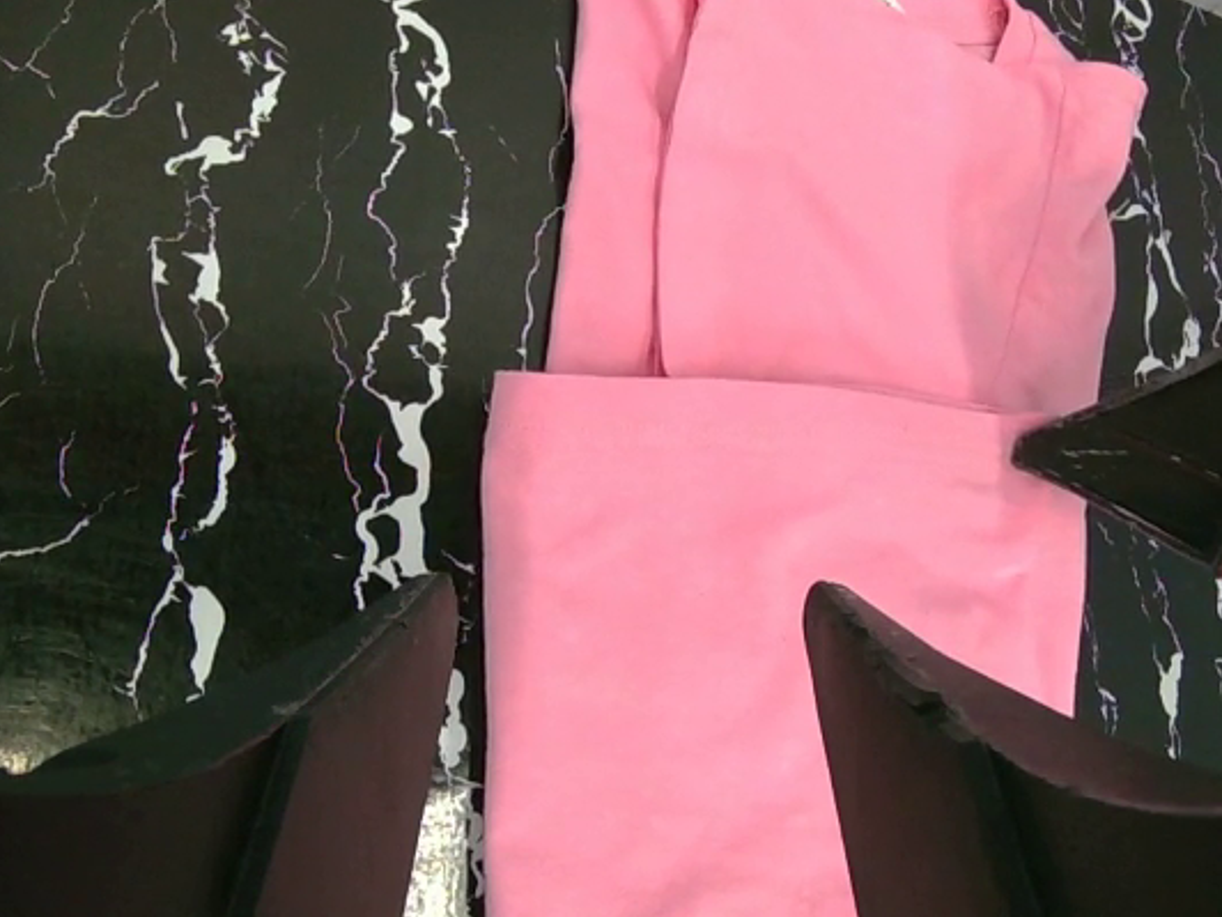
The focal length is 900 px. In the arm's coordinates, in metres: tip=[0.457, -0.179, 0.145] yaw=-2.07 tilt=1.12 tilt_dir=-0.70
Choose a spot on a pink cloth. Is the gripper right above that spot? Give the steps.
Pink cloth: at (839, 230)
Spot straight below the gripper: (475, 640)
Error right in the picture ≈ 0.128 m
Error up in the picture ≈ 0.155 m
Picture right, in the arm's axes = (cos(yaw), sin(yaw)) = (cos(-2.07), sin(-2.07)) = (-0.479, -0.878)
Picture up, in the arm's axes = (-sin(yaw), cos(yaw)) = (0.878, -0.479)
Move = error right × picture right + error up × picture up = 0.128 × (-0.479, -0.878) + 0.155 × (0.878, -0.479) = (0.075, -0.187) m
Goal = tip + move = (0.457, -0.179) + (0.075, -0.187) = (0.532, -0.366) m
Distance to move = √(0.075² + (-0.187)²) = 0.201 m
Lined up (within 0.02 m)? 0.201 ≥ 0.02, so no
